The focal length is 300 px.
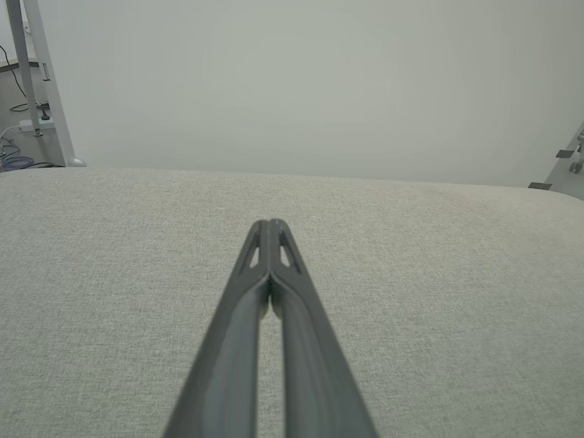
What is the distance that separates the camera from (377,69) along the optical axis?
2.003ft

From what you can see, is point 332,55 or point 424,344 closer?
point 424,344

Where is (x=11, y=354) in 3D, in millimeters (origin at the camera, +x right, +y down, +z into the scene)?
(-198, 98, 185)

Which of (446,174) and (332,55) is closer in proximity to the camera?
(332,55)

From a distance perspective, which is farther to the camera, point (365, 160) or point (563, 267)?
point (365, 160)

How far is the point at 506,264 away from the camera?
0.354 m

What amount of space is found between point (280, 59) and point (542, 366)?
59.1 cm

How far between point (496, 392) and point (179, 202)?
35.0 cm

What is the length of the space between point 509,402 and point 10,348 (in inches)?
14.28

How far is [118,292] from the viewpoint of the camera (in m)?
0.240

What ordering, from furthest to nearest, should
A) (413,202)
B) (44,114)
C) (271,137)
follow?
(44,114)
(271,137)
(413,202)

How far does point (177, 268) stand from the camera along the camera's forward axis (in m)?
0.270

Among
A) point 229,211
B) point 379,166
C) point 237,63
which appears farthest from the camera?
point 379,166

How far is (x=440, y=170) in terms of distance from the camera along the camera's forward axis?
76.2 cm

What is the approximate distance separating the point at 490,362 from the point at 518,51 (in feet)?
2.149

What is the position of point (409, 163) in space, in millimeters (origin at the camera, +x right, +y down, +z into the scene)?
(282, -134, 743)

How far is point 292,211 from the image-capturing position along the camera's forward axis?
37.6 cm

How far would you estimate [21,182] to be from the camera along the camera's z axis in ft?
1.185

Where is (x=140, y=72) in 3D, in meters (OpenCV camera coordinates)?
(-0.310, -0.303, 0.566)

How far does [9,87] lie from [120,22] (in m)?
2.253

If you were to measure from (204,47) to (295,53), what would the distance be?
182mm

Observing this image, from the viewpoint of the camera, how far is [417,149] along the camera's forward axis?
0.724 meters

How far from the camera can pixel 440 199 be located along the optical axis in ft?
1.569
